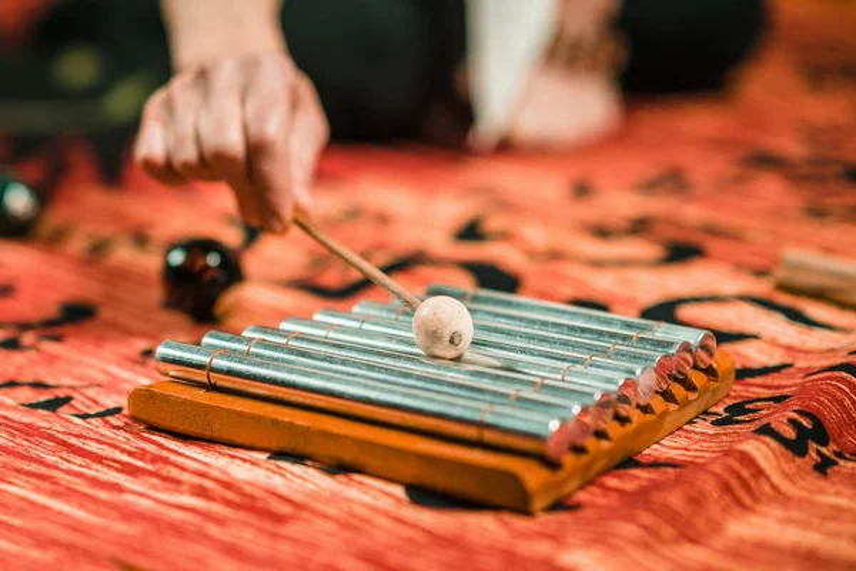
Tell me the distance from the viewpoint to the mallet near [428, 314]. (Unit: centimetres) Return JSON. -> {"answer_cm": 57.2}
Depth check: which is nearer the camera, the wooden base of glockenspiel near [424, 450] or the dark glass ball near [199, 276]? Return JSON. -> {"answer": "wooden base of glockenspiel"}
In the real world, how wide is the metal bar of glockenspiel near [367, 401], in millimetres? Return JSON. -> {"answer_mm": 14}
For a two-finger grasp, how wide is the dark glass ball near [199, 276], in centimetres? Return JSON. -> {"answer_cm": 4.0}
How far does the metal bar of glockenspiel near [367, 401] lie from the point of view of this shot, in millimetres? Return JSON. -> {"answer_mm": 551}
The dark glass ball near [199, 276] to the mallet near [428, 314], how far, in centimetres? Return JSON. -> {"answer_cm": 19.3}
